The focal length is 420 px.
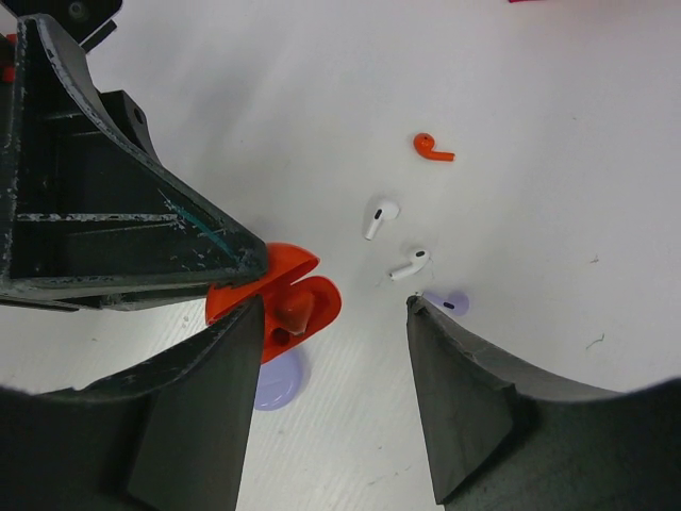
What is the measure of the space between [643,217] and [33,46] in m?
0.370

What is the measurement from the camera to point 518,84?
313 millimetres

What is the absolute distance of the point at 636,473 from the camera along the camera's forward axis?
0.041m

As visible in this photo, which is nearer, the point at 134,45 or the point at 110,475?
the point at 110,475

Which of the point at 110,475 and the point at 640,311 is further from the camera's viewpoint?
the point at 640,311

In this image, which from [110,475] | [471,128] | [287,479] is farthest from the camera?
[471,128]

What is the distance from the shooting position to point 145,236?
0.140 metres

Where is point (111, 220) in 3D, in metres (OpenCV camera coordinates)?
(-0.076, -0.012, 0.136)

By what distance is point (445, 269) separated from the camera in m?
0.301

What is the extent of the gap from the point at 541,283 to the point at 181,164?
10.95 inches

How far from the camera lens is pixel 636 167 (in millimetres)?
307

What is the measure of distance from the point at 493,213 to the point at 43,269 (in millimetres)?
272

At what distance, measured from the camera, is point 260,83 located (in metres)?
0.313

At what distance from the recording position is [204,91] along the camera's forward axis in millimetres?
313

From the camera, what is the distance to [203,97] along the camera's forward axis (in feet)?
1.025

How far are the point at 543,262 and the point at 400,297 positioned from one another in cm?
10.7

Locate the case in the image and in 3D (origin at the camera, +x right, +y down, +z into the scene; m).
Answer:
(319, 301), at (-0.008, 0.017, 0.160)

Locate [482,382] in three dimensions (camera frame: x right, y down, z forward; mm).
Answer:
(26, 23, 75)
